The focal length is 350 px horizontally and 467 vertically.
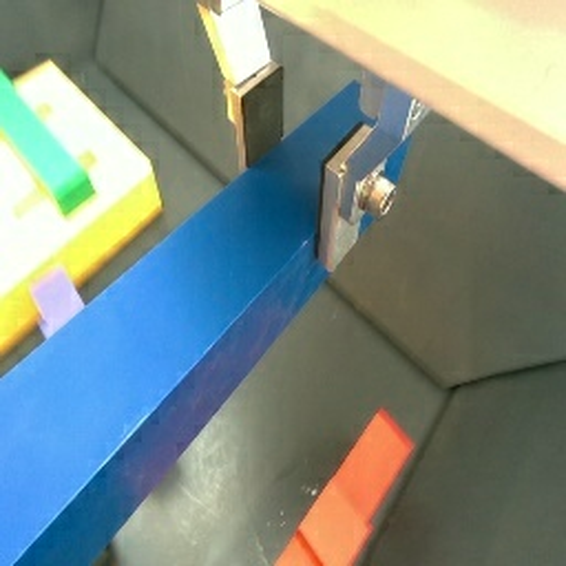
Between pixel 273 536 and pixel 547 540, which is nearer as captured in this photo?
pixel 547 540

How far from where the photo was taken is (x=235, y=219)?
0.127 metres

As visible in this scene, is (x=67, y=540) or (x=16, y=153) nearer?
(x=67, y=540)

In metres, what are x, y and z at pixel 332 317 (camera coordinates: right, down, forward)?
(0.061, 0.028, 0.377)

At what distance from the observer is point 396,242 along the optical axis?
13.72 inches

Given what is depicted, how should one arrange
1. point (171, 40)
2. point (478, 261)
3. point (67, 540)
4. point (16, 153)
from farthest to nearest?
point (171, 40)
point (16, 153)
point (478, 261)
point (67, 540)

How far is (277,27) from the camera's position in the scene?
39.4 cm

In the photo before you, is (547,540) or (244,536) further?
(244,536)

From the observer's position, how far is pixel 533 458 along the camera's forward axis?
0.832 ft

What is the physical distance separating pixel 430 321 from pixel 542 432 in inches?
4.30

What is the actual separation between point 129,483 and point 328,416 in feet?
0.830

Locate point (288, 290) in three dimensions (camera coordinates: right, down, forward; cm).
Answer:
(0.4, 0.2, 13.2)

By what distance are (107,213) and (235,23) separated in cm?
30.3

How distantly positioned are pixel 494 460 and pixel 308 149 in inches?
9.75

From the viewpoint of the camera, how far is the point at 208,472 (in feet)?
1.000

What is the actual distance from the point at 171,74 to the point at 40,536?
49.1 centimetres

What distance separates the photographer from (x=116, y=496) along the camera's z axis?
97 mm

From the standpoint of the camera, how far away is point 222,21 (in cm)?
11.6

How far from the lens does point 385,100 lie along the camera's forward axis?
97 millimetres

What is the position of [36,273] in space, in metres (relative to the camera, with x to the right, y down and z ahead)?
(-0.235, -0.007, 0.335)

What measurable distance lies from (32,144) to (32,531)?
38.2cm

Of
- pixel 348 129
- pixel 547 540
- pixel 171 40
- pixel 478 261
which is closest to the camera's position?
pixel 348 129

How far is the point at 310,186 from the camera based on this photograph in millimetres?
138
